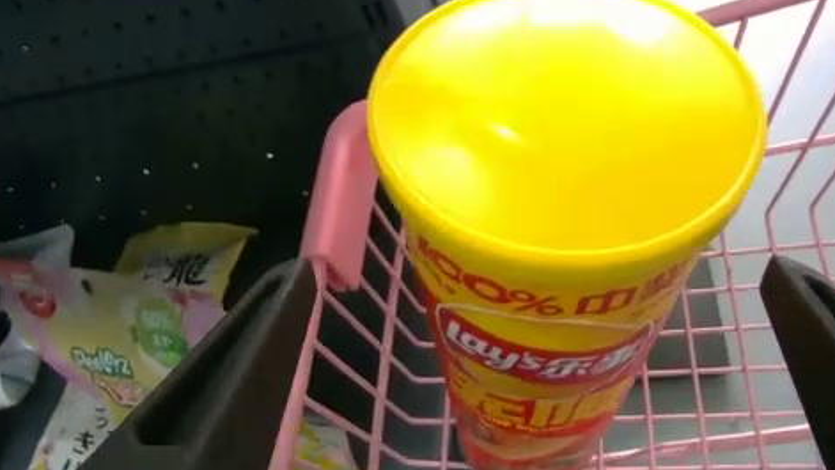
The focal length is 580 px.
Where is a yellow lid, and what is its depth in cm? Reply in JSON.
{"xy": [566, 110], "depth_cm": 10.6}
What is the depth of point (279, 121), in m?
0.40
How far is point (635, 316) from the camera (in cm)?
11.3
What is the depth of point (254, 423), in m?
0.09
